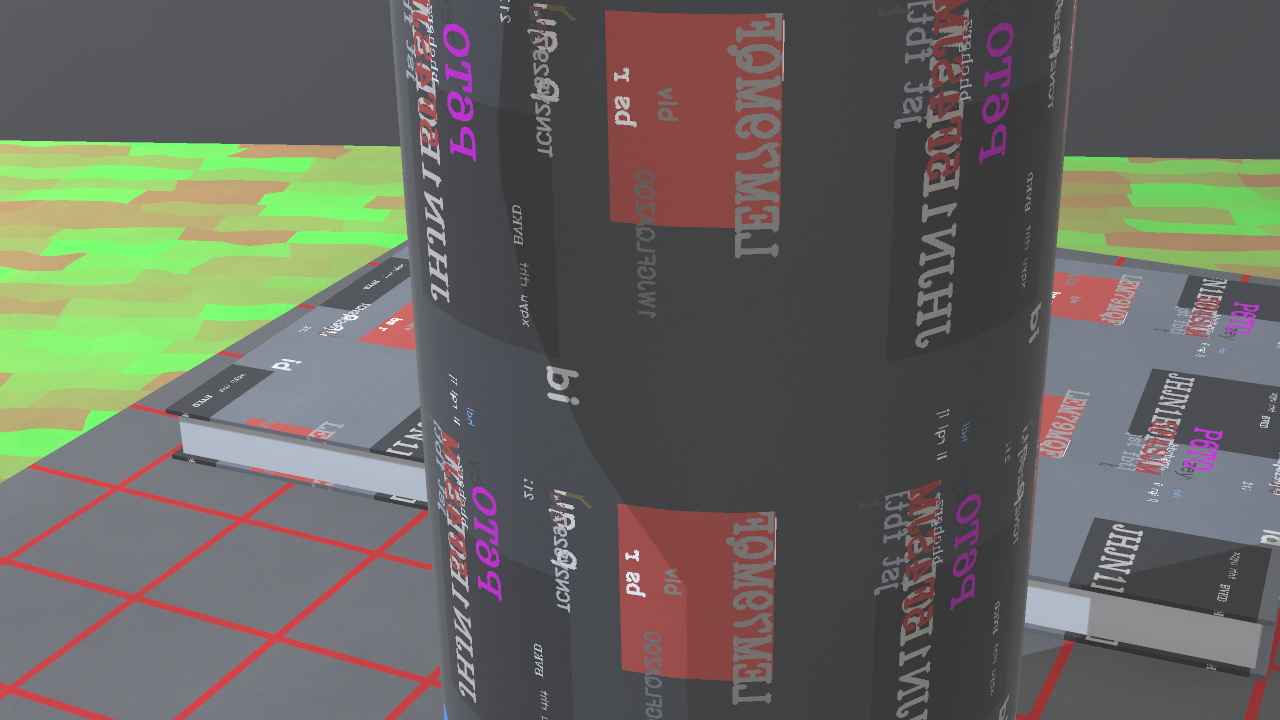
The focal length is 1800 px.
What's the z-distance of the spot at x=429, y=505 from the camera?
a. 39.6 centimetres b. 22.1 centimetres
b
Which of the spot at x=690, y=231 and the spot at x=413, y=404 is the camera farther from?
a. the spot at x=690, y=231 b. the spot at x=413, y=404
b
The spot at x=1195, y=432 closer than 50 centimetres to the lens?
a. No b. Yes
b
